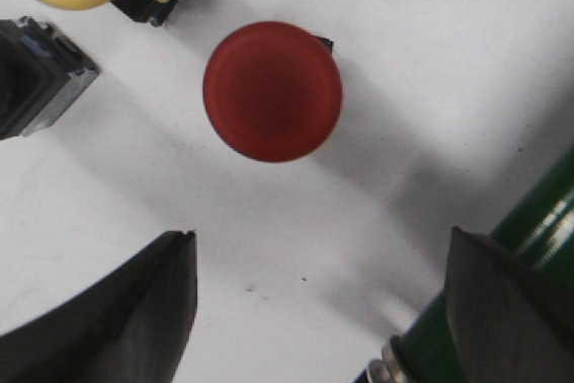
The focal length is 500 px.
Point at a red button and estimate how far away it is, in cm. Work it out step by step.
Position in the image: (273, 83)
Opposite edges: (272, 22), (272, 161)
Apparent size = 161 - 22 = 139 px
Actual size ≈ 3.8 cm
Depth = focal length · actual size / apparent size = 500 · 3.8 / 139 = 13.7 cm
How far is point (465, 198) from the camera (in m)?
0.218
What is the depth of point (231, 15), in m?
0.204
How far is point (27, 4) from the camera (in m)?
0.202
